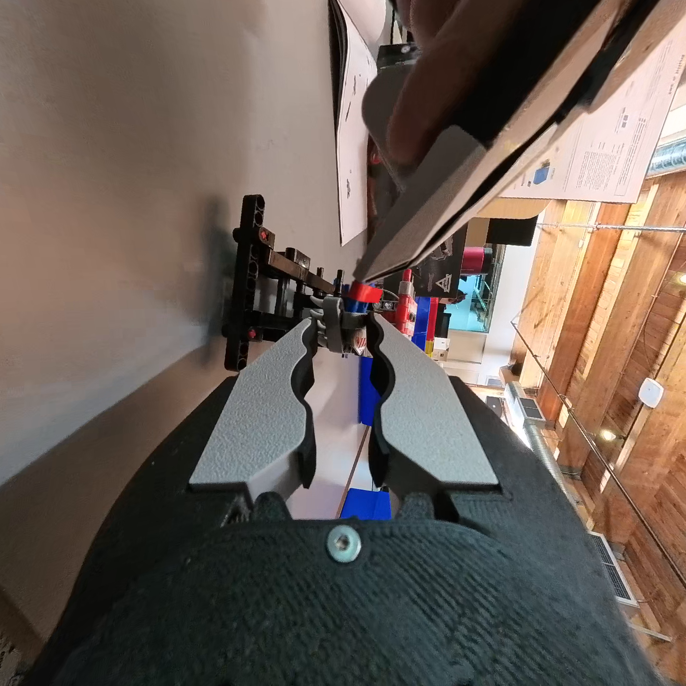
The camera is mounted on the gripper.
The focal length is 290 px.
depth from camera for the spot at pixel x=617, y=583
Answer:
273.2 cm
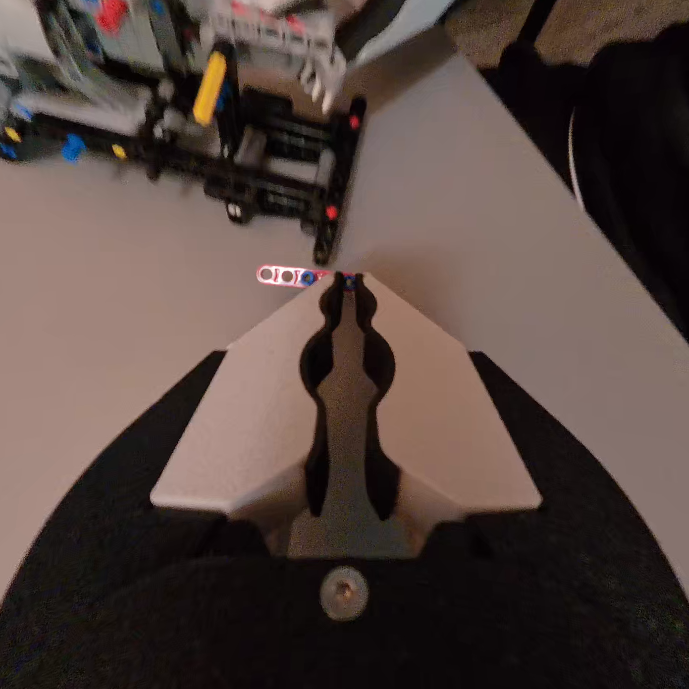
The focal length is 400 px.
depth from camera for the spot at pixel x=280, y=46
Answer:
12.4 cm
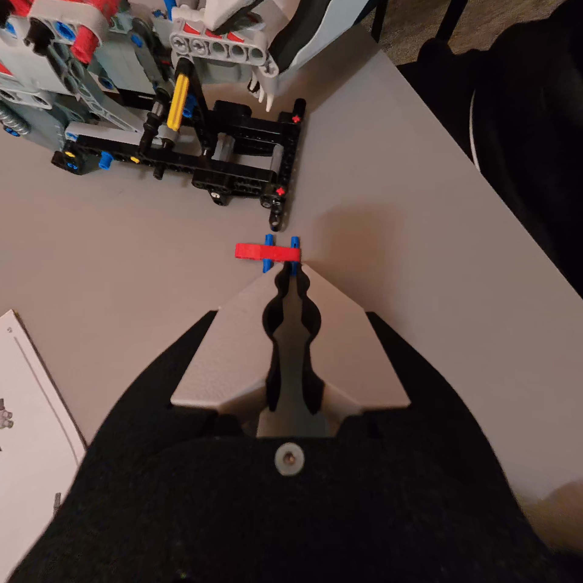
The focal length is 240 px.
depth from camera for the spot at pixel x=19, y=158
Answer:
17.8 cm
